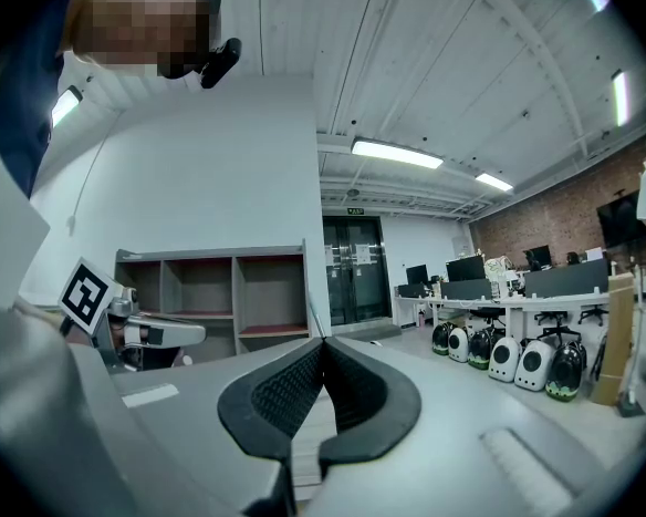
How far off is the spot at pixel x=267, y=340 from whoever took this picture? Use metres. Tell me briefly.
That's 0.62 m.
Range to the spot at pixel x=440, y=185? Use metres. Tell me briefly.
Approximately 2.84 m.
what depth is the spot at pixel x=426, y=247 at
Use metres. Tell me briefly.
I'd estimate 3.87 m.
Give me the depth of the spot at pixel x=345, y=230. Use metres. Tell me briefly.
Roughly 3.67 m.
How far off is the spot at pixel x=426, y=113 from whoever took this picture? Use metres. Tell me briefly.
I'd estimate 1.36 m.
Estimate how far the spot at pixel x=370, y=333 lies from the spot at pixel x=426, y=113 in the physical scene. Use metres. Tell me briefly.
Best guess: 3.58 m.
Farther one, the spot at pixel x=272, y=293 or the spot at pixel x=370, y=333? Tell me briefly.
The spot at pixel x=370, y=333 is farther.
